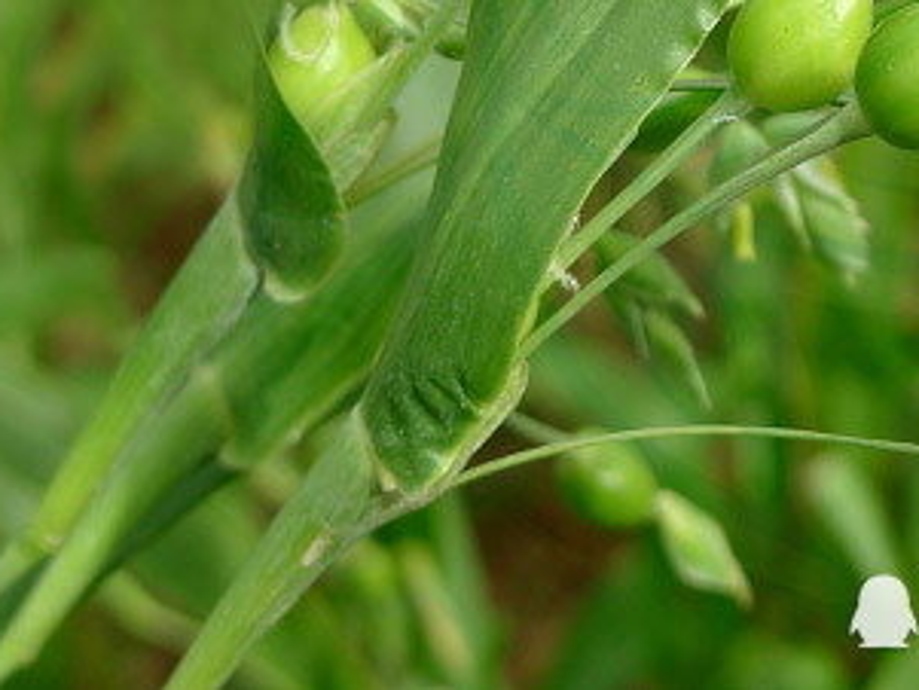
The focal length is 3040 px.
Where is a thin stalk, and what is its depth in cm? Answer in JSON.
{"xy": [706, 209], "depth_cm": 17.3}
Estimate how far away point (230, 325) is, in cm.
19.2
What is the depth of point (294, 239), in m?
0.19
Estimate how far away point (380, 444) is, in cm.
18.1
